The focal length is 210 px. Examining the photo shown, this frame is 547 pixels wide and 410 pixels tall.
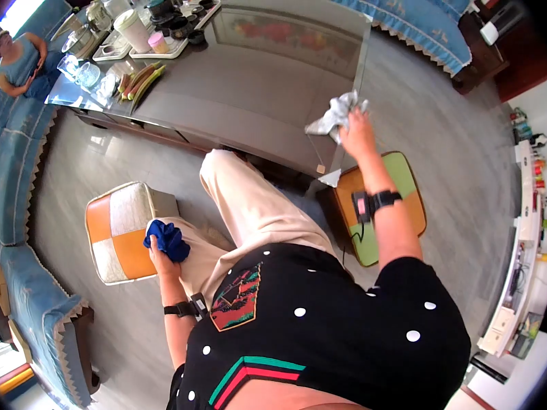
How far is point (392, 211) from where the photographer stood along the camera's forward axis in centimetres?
36.6

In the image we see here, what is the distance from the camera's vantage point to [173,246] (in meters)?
0.46

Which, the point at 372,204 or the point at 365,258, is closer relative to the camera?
the point at 372,204

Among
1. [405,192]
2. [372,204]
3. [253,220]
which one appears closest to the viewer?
[372,204]

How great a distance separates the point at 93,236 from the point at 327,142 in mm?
880

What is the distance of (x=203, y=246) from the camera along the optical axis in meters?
0.58

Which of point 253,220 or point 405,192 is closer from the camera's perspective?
point 253,220

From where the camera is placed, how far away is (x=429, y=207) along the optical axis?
3.464 ft

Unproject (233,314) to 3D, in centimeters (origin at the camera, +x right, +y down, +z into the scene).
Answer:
(-5.3, 14.6, 25.1)

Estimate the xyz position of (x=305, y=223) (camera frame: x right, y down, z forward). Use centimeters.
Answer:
(7.7, 4.4, 50.5)

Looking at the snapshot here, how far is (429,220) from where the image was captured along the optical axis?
1.05 m

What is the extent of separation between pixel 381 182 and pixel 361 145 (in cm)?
9.5

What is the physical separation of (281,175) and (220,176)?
322mm

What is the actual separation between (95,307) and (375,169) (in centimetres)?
161.6

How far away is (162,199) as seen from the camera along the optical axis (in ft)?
3.13

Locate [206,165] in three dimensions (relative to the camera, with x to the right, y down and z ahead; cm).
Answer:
(-17.7, -10.6, 53.7)

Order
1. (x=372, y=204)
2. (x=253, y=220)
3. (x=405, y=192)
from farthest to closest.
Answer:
(x=405, y=192) → (x=253, y=220) → (x=372, y=204)

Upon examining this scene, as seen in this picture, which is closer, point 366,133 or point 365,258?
point 366,133

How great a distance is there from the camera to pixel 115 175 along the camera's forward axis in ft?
3.17

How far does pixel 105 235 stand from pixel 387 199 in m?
0.87

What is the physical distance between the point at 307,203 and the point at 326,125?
520mm

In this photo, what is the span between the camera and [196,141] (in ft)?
2.21

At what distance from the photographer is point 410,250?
323 mm
